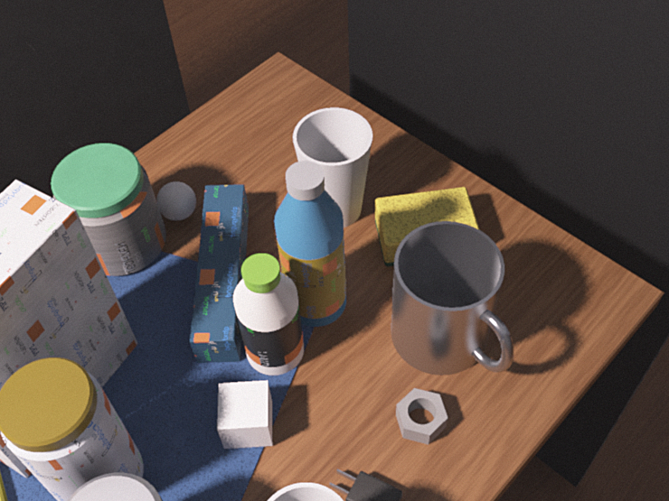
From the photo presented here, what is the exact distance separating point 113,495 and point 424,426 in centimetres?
25.8

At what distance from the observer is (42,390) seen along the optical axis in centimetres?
55.9

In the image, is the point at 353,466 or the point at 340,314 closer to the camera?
the point at 353,466

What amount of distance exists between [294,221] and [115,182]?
7.47 inches

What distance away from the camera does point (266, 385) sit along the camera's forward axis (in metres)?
0.678

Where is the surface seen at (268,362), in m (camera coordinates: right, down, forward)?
(-0.057, 0.098, 0.709)

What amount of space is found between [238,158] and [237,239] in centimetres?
15.1

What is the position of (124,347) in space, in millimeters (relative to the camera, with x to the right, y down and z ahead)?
(-190, 88, 732)

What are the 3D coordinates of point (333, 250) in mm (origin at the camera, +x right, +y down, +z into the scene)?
(-1, 0, 671)

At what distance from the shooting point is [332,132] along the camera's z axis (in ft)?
2.604

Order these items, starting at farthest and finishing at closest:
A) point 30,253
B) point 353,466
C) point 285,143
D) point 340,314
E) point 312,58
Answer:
1. point 312,58
2. point 285,143
3. point 340,314
4. point 353,466
5. point 30,253

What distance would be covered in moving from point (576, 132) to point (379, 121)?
224mm

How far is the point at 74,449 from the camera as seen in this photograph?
55.4cm

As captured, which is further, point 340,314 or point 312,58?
point 312,58

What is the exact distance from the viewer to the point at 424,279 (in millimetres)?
753

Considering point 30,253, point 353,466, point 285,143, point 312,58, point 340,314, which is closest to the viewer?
point 30,253

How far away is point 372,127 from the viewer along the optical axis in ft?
2.984

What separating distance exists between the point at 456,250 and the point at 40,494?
0.409m

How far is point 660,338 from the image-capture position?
1.038 metres

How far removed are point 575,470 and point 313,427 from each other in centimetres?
89.3

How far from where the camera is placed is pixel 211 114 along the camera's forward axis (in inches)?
36.62

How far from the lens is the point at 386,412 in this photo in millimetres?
707
